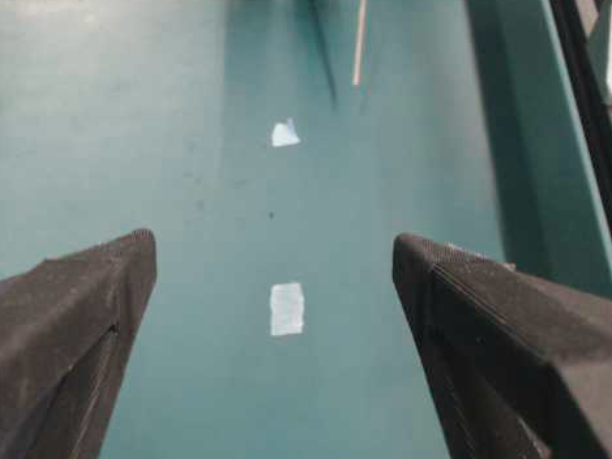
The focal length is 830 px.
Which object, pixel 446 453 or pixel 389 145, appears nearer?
pixel 446 453

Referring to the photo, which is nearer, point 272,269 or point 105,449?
point 105,449

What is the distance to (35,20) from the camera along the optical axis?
0.327 m

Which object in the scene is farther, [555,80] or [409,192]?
[555,80]

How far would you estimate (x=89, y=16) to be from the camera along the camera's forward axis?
1.084ft

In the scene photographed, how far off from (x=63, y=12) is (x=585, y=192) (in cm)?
21.2

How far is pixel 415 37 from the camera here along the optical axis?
0.334 m

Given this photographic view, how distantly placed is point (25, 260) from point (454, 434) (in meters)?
0.173

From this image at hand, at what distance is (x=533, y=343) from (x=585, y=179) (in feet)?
0.686

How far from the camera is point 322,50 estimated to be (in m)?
0.326

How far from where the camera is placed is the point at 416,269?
147 mm

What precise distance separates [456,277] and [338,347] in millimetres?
126

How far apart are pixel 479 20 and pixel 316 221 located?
124mm

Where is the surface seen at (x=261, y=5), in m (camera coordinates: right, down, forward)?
(-0.018, -0.092, 0.339)

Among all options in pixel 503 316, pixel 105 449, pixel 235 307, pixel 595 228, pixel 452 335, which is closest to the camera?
pixel 503 316

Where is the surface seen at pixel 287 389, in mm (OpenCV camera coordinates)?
(-5, 46, 242)

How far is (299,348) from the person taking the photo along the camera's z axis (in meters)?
0.250

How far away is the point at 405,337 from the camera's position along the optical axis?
0.835 ft

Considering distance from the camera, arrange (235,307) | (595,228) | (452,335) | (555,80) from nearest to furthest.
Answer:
(452,335), (235,307), (595,228), (555,80)

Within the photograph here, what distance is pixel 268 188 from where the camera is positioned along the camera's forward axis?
11.22 inches

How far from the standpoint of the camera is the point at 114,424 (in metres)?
0.233

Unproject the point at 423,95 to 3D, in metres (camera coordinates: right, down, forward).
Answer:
(0.044, -0.050, 0.315)

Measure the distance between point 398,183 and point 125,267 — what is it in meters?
0.163
